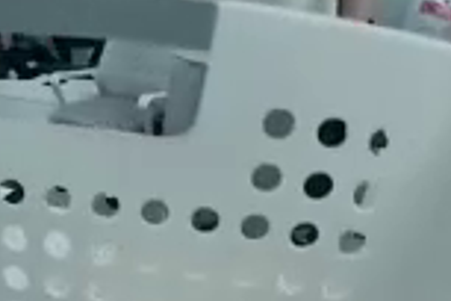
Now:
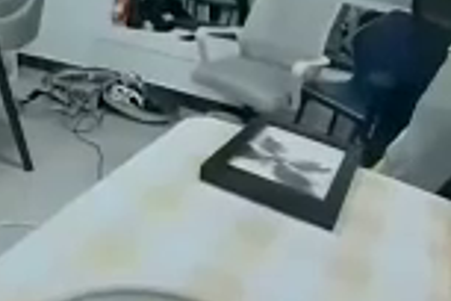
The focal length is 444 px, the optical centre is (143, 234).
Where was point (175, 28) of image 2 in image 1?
[38, 74]
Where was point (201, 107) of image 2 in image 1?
hidden
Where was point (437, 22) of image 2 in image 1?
hidden
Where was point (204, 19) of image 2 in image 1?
[64, 62]
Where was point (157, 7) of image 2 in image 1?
[21, 56]
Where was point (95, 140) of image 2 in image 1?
out of view
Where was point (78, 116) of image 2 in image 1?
out of view
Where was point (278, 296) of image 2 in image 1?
out of view
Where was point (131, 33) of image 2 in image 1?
out of view
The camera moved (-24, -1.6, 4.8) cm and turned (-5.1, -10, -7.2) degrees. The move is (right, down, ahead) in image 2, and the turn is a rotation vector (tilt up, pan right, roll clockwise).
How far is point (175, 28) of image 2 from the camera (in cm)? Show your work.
Same point in image 1: (38, 74)
Lens distortion: too large to triangulate
Depth ≈ 264.9 cm
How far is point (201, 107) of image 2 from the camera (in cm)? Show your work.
Same point in image 1: hidden, so can't triangulate
Depth ≈ 253.2 cm
